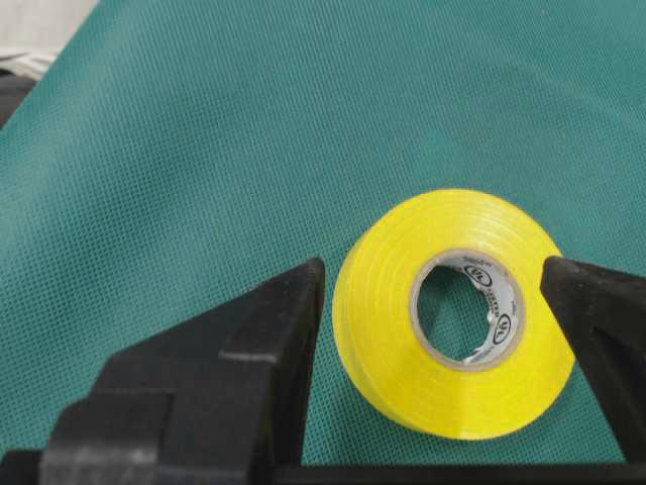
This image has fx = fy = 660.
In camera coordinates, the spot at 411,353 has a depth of 7.3 inches.
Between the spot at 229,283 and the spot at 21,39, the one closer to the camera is the spot at 229,283.
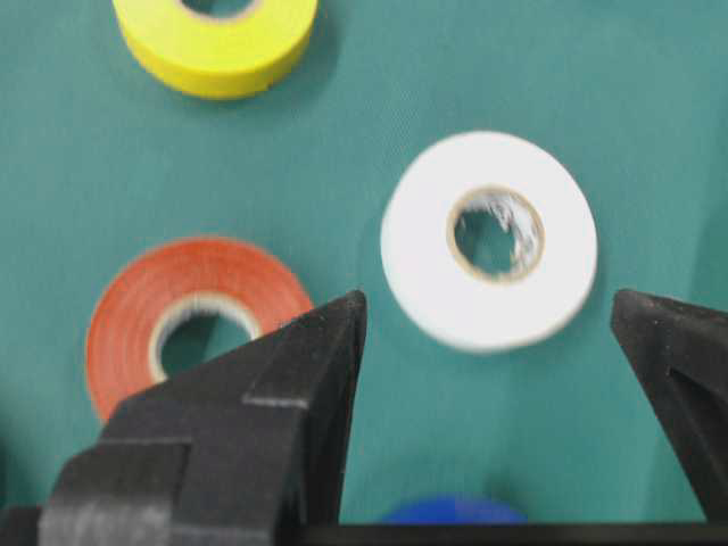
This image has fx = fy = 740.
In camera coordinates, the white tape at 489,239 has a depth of 11.1 inches.
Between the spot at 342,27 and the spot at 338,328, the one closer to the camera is the spot at 338,328.
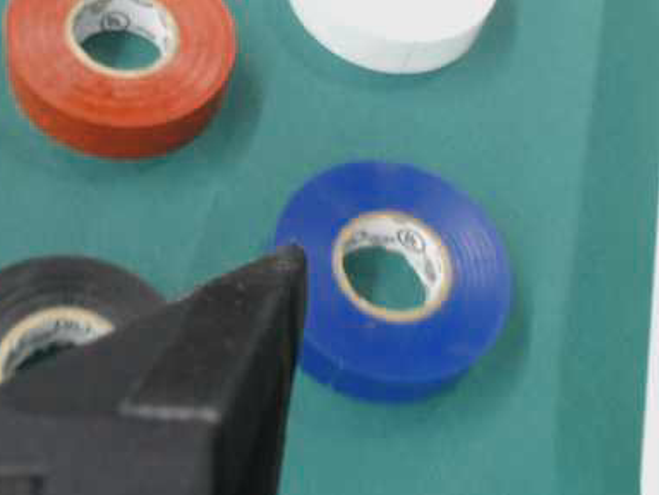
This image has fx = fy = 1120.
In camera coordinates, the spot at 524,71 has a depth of 16.3 inches.
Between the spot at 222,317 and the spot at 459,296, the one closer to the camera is the spot at 222,317.
